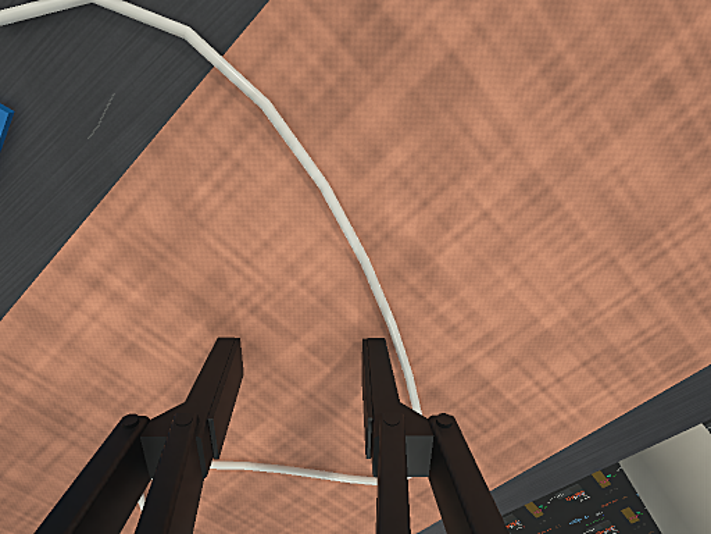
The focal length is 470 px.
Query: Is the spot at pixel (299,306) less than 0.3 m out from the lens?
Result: yes
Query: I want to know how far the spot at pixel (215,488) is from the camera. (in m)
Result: 0.220
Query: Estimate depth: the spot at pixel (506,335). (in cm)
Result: 18.1
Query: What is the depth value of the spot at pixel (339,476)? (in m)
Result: 0.214
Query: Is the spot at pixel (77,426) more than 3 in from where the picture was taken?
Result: yes
